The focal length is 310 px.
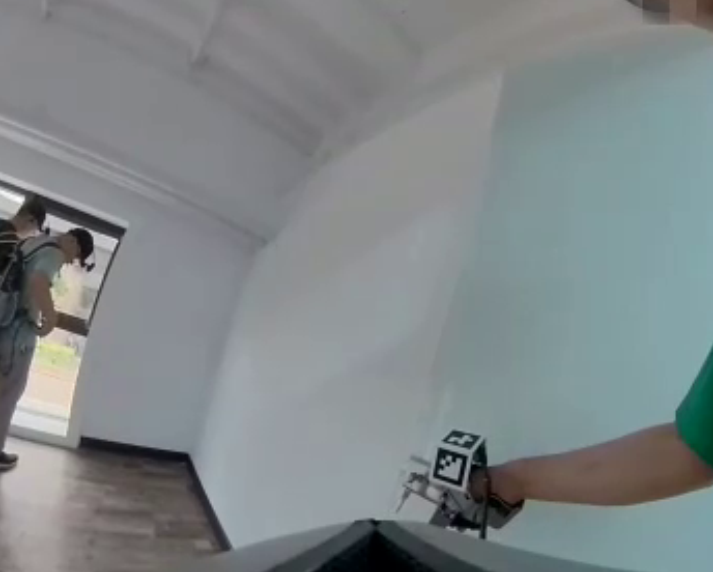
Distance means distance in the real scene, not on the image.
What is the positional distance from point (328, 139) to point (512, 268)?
241.7 cm

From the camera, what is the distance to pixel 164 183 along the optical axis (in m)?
2.313

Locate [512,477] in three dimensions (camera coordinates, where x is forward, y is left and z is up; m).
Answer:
(0.388, -0.246, -0.288)

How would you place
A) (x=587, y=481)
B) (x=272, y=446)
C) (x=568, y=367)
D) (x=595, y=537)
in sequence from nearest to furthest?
(x=587, y=481)
(x=595, y=537)
(x=568, y=367)
(x=272, y=446)

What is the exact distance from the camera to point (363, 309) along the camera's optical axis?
1267 millimetres

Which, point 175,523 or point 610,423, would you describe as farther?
point 175,523

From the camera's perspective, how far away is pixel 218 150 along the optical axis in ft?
8.518

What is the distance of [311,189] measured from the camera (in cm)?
245.3

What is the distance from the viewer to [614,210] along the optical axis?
0.685 m

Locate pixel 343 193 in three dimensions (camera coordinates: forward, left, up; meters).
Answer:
(1.964, 0.083, 0.568)

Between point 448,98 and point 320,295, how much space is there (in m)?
1.247

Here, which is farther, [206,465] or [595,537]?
[206,465]

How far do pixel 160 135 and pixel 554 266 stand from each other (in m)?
2.868

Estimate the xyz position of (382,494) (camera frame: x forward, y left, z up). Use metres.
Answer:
(0.791, -0.073, -0.616)

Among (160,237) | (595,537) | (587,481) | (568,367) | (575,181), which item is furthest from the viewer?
(160,237)

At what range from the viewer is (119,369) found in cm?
207.3

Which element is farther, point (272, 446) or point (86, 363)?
point (86, 363)

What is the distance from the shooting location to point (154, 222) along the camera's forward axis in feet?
7.810

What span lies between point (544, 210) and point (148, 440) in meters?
2.939

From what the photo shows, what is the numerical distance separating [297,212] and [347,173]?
0.560 metres

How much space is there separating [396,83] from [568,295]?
7.583 feet

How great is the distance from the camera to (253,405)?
166.0 centimetres

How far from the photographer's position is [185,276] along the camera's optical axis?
2.470m
